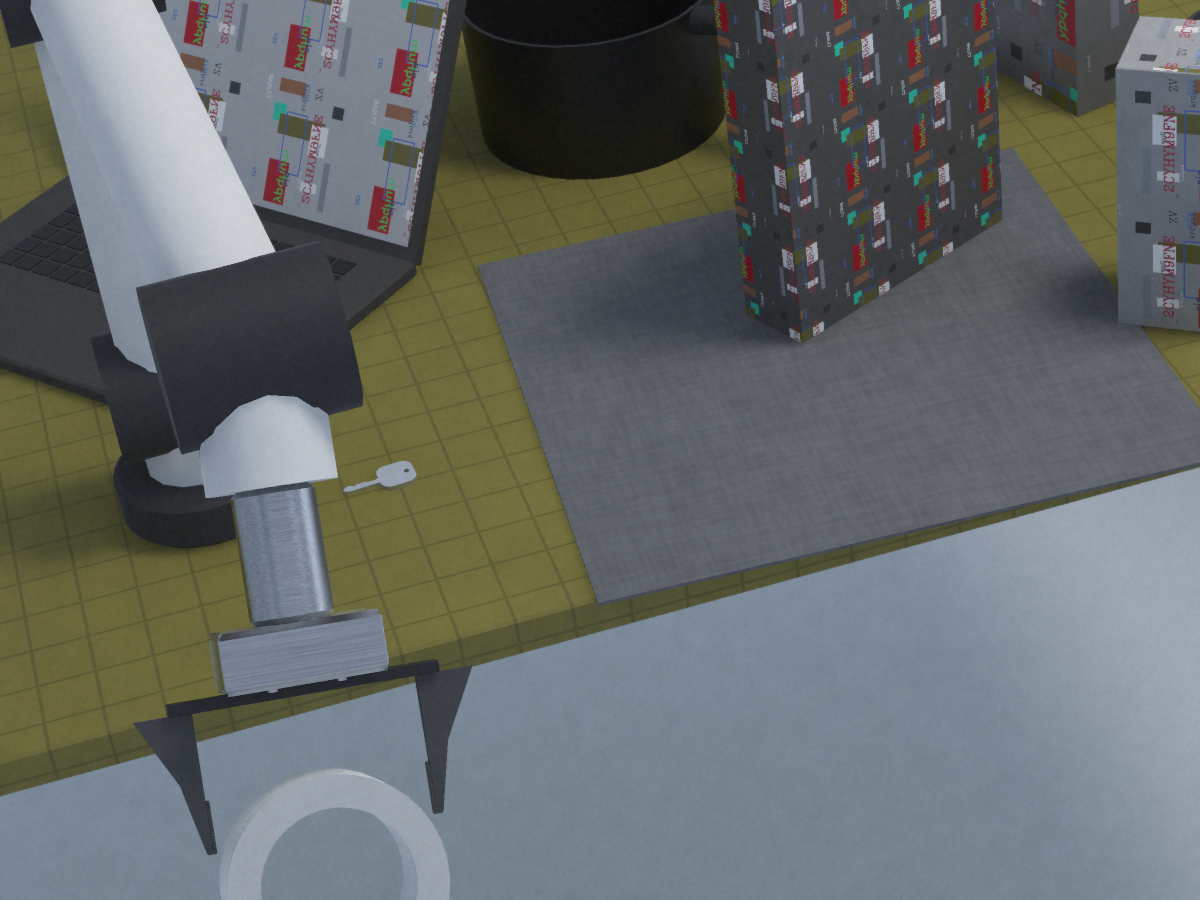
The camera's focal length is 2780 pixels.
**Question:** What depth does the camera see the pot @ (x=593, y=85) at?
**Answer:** about 2.06 m

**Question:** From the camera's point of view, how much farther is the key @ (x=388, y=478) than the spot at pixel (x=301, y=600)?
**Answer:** about 0.48 m

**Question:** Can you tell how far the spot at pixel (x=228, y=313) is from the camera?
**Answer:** about 1.33 m

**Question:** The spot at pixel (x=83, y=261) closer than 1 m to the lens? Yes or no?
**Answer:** no

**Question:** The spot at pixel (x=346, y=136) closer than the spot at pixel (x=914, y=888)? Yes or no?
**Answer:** yes

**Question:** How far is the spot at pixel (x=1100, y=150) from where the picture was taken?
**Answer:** about 2.06 m

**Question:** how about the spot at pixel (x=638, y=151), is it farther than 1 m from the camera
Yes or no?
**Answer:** yes

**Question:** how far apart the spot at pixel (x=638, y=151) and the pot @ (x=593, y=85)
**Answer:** about 0.07 m

